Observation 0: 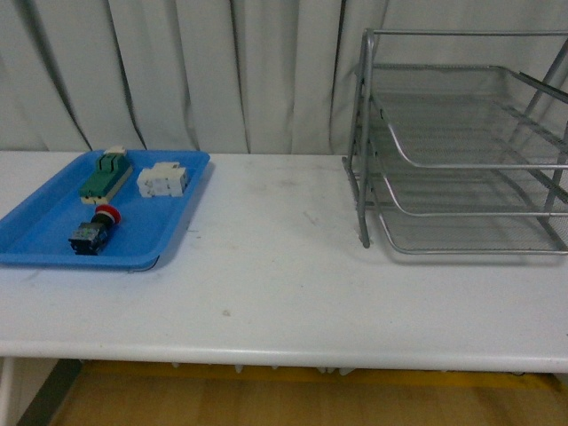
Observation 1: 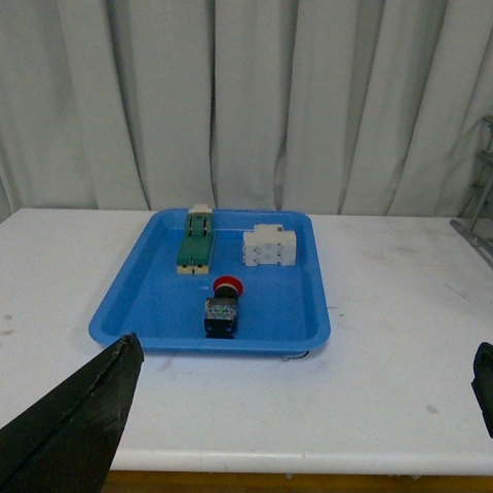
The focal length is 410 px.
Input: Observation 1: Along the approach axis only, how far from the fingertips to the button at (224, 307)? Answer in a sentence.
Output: The forward offset of the button at (224, 307) from the gripper's fingertips along the approach axis is 30.1 cm.
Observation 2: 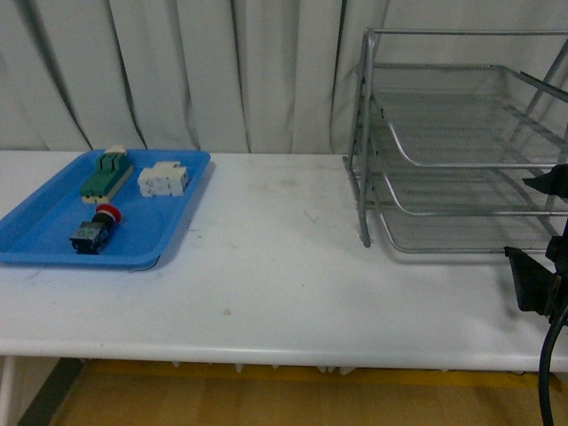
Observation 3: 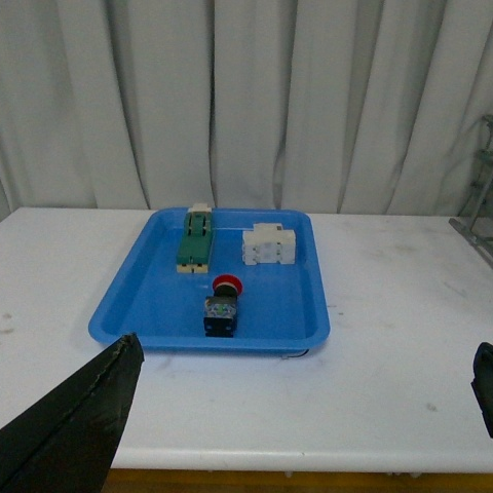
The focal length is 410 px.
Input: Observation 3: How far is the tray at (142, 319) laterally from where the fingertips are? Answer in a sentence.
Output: The lateral move that lines the hand up with the tray at (142, 319) is 15.8 cm to the left.
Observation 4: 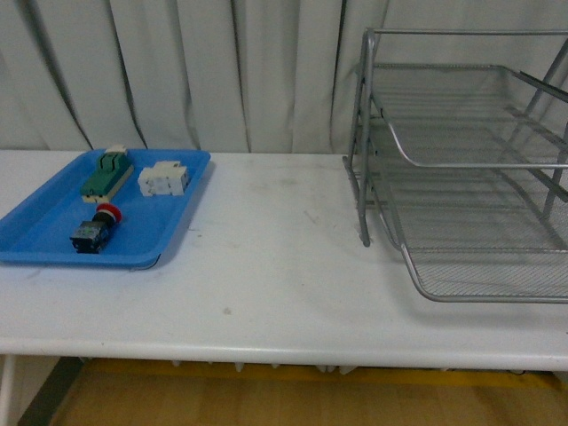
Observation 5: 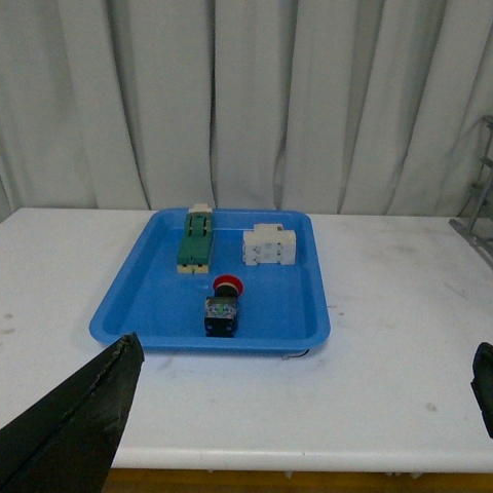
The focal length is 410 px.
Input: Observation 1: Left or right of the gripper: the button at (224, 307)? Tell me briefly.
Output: Measured against the claw, the button at (224, 307) lies left.
